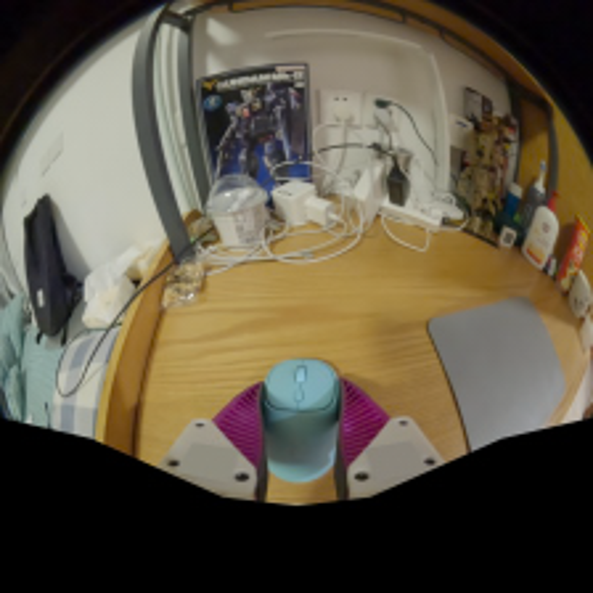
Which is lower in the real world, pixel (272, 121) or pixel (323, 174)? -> Pixel (323, 174) is lower.
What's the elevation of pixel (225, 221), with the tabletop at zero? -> It's 0.060 m up.
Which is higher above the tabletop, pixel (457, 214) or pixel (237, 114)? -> Pixel (237, 114) is higher.
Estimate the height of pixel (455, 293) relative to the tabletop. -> It's 0.000 m up.
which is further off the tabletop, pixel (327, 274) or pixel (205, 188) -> It's pixel (205, 188).
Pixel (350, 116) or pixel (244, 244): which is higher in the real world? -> It's pixel (350, 116).
